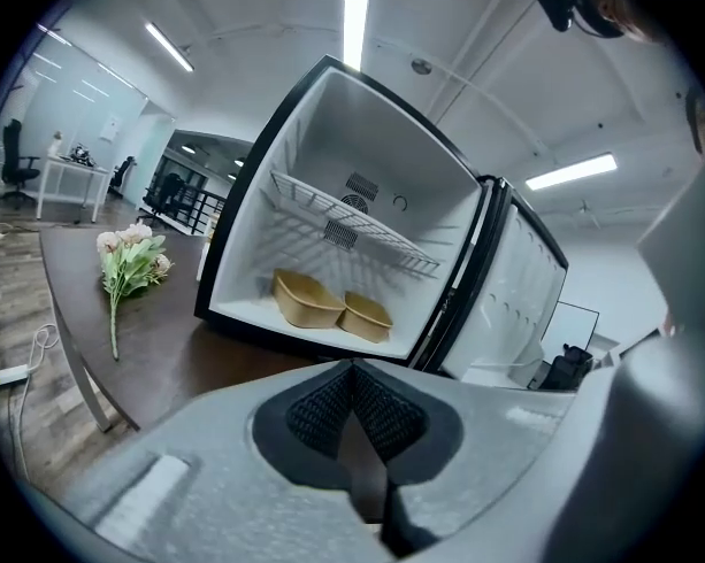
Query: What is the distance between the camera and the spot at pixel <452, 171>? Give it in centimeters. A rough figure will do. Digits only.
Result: 30
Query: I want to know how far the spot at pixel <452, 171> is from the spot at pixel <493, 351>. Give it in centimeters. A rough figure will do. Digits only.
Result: 42
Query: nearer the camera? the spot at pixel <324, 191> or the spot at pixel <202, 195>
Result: spot at pixel <324, 191>
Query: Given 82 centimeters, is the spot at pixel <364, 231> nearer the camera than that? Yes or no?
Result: Yes.
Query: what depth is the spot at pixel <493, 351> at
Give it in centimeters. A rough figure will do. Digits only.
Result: 34
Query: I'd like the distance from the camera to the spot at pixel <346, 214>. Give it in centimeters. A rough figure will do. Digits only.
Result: 29
